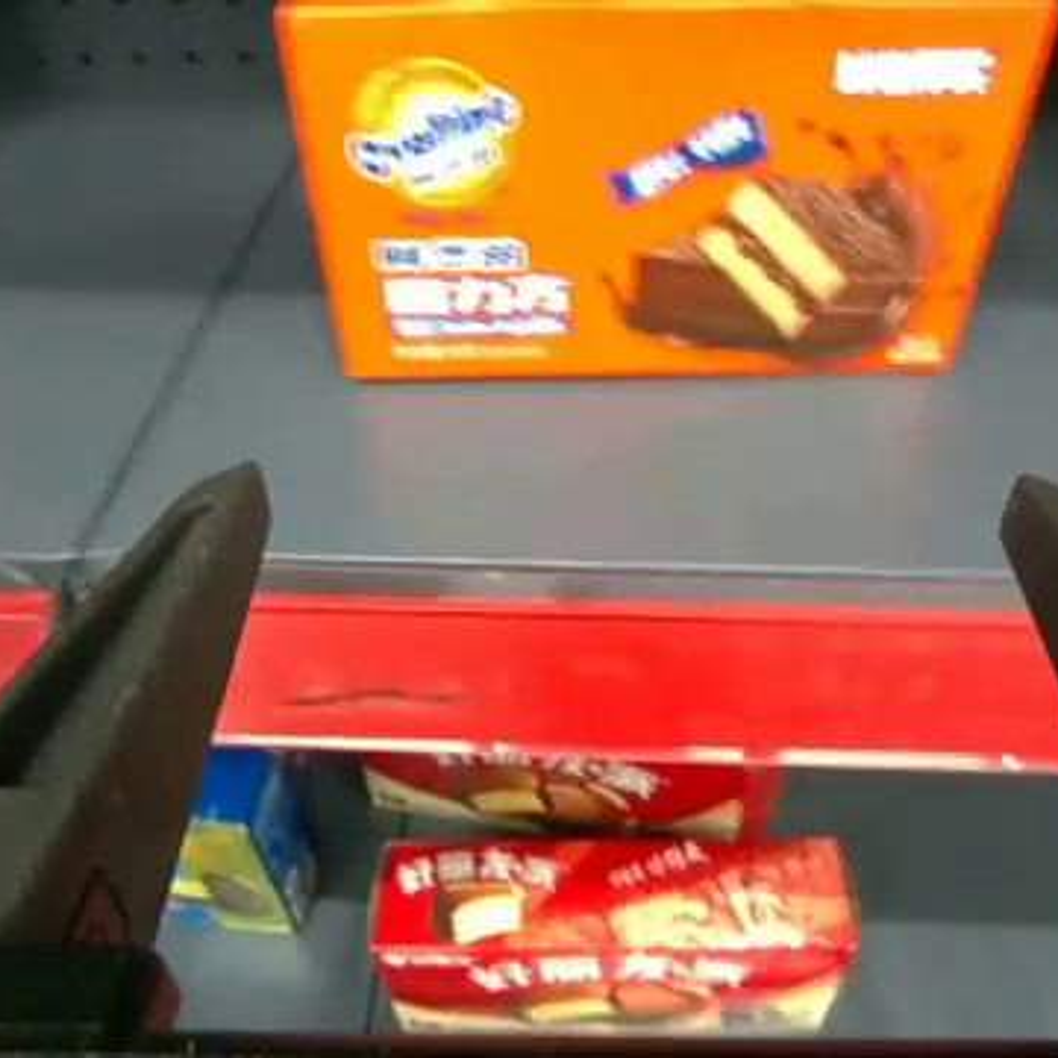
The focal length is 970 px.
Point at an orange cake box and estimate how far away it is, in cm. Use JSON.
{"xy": [665, 180], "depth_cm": 23.7}
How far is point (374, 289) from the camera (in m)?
0.256
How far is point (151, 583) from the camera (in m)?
0.097
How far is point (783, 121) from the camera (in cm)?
22.8
